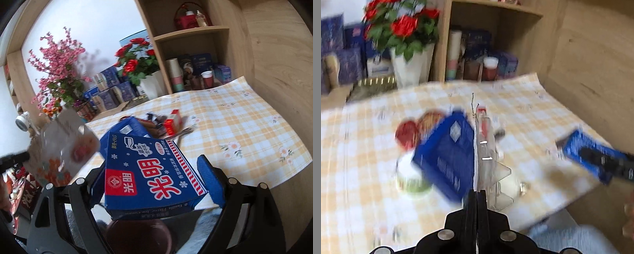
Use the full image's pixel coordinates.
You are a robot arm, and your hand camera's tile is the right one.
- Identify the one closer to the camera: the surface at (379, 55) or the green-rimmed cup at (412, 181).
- the green-rimmed cup at (412, 181)
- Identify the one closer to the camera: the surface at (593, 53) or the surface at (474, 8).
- the surface at (593, 53)
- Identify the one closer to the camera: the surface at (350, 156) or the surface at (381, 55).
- the surface at (350, 156)
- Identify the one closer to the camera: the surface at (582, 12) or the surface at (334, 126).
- the surface at (334, 126)
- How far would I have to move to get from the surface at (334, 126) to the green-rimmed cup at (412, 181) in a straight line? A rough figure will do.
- 14 in
